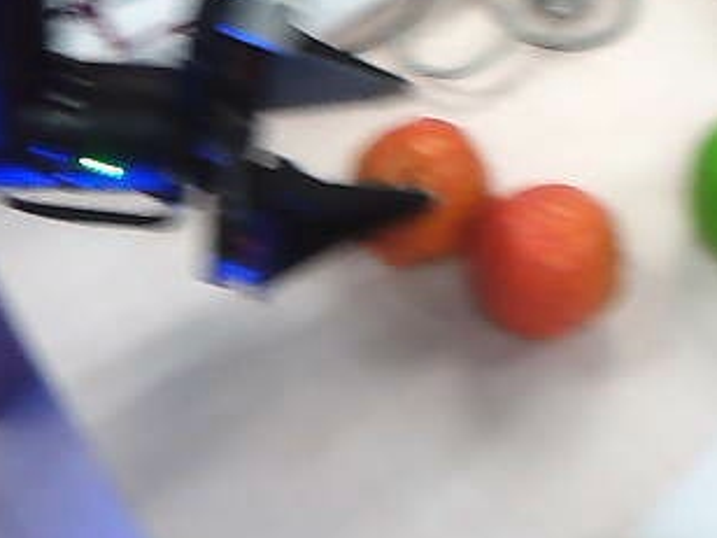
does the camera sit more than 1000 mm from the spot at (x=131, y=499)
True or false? False.
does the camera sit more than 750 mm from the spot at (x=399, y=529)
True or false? False.
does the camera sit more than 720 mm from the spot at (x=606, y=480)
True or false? False.
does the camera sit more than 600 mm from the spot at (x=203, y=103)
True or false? False.
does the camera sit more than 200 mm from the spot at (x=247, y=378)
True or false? True.
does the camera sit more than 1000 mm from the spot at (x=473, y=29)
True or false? False.
